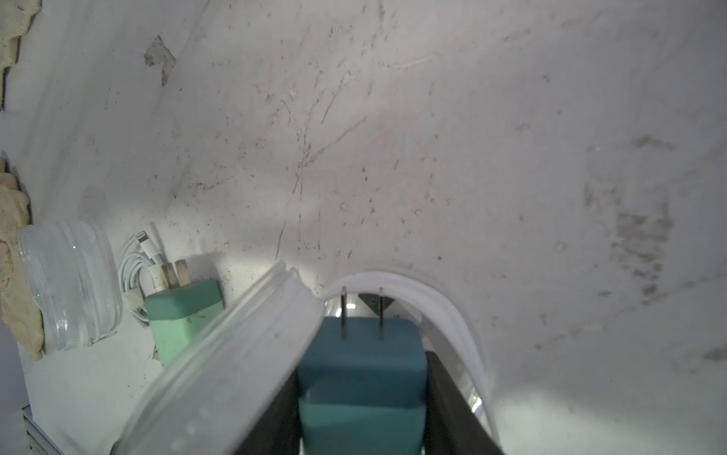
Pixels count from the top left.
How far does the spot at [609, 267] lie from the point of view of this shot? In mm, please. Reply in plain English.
The spot at [609, 267] lies at roughly 81 mm from the camera.
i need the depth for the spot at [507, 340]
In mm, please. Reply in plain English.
In camera coordinates, the spot at [507, 340] has a depth of 96 mm.
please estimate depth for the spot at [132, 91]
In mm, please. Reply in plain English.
Looking through the camera, the spot at [132, 91] is about 185 mm away.
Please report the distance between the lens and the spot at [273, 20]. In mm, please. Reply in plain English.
The camera is separated from the spot at [273, 20] by 125 mm.
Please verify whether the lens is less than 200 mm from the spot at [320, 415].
yep
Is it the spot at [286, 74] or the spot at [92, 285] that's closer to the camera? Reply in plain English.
Measured from the camera, the closer of the spot at [286, 74] and the spot at [92, 285] is the spot at [286, 74].
